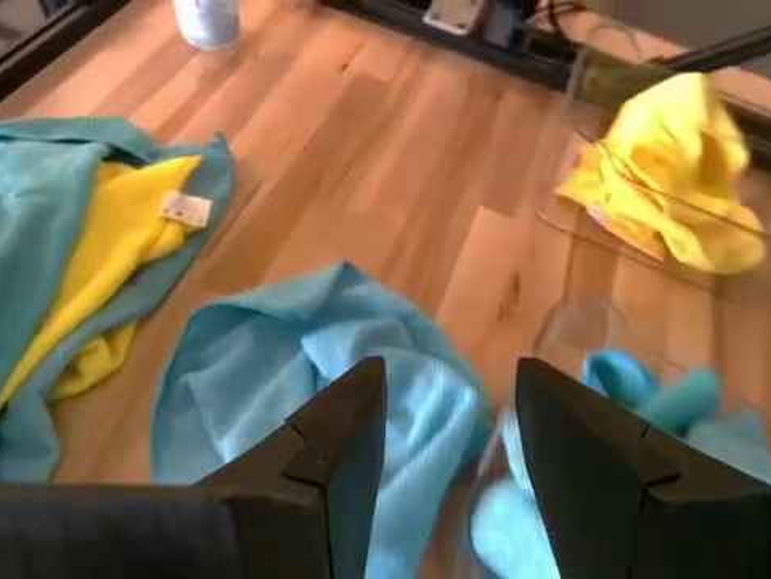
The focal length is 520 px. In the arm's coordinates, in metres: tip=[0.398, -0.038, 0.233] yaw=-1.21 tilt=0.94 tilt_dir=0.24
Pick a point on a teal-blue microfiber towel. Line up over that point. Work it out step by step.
Teal-blue microfiber towel: pixel (275, 338)
Spot straight below the gripper: (365, 544)
Offset right in the image ≈ -0.068 m
Offset up in the image ≈ 0.122 m
Image right, in the arm's axes = (cos(yaw), sin(yaw)) = (cos(-1.21), sin(-1.21)) = (0.353, -0.936)
Image up, in the arm's axes = (-sin(yaw), cos(yaw)) = (0.936, 0.353)
Move = offset right · image right + offset up · image up = -0.068 · (0.353, -0.936) + 0.122 · (0.936, 0.353) = (0.090, 0.107) m
New position = tip + move = (0.398, -0.038) + (0.090, 0.107) = (0.488, 0.069) m
Length of the move = √(0.090² + 0.107²) = 0.140 m
Lined up before moving (within 0.02 m)? 0.140 ≥ 0.02, so no
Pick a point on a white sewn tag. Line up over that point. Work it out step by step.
White sewn tag: pixel (187, 208)
Spot straight below the gripper: (365, 544)
Offset right in the image ≈ -0.141 m
Offset up in the image ≈ 0.208 m
Image right, in the arm's axes = (cos(yaw), sin(yaw)) = (cos(-1.21), sin(-1.21)) = (0.353, -0.936)
Image up, in the arm's axes = (-sin(yaw), cos(yaw)) = (0.936, 0.353)
Move = offset right · image right + offset up · image up = -0.141 · (0.353, -0.936) + 0.208 · (0.936, 0.353) = (0.145, 0.205) m
New position = tip + move = (0.398, -0.038) + (0.145, 0.205) = (0.543, 0.167) m
Length of the move = √(0.145² + 0.205²) = 0.251 m
Lined up before moving (within 0.02 m)? 0.251 ≥ 0.02, so no
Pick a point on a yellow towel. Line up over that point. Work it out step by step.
Yellow towel: pixel (654, 176)
Spot straight below the gripper: (365, 544)
Offset right in the image ≈ 0.232 m
Offset up in the image ≈ 0.288 m
Image right, in the arm's axes = (cos(yaw), sin(yaw)) = (cos(-1.21), sin(-1.21)) = (0.353, -0.936)
Image up, in the arm's axes = (-sin(yaw), cos(yaw)) = (0.936, 0.353)
Move = offset right · image right + offset up · image up = 0.232 · (0.353, -0.936) + 0.288 · (0.936, 0.353) = (0.351, -0.115) m
New position = tip + move = (0.398, -0.038) + (0.351, -0.115) = (0.749, -0.153) m
Length of the move = √(0.351² + (-0.115)²) = 0.369 m
Lined up before moving (within 0.02 m)? 0.369 ≥ 0.02, so no
